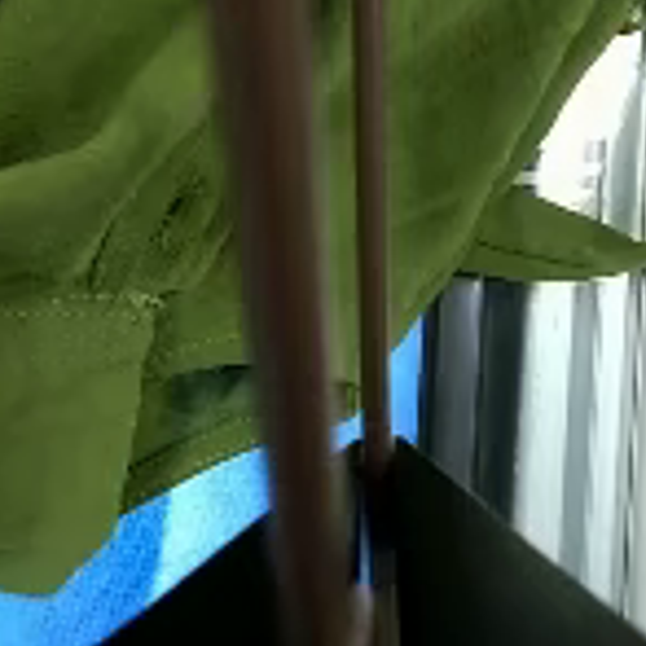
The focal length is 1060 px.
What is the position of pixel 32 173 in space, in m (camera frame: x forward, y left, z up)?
(0.166, 0.045, 0.023)

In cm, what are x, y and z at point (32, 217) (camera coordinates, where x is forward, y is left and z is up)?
(16.8, 4.6, 1.7)

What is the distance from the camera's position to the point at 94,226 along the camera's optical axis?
0.591 feet

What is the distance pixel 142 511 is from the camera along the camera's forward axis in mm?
260

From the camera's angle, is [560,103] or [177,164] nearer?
[177,164]

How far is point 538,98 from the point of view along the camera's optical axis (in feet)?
0.846

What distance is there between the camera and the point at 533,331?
295mm

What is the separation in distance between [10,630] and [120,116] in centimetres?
13.7

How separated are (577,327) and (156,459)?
126 mm

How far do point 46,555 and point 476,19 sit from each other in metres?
0.150

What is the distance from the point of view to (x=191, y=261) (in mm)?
209

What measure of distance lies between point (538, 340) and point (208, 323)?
109 millimetres

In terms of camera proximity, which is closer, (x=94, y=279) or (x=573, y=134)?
(x=94, y=279)

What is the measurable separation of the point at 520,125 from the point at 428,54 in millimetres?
34

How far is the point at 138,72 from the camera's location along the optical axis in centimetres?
18.0

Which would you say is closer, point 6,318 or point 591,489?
point 6,318

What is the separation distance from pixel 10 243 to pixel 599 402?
0.188 meters

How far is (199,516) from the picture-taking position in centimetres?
26.4

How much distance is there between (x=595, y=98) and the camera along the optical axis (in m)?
0.296

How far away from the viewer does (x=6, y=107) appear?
0.176m

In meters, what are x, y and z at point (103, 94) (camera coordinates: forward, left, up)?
(0.181, 0.037, 0.039)
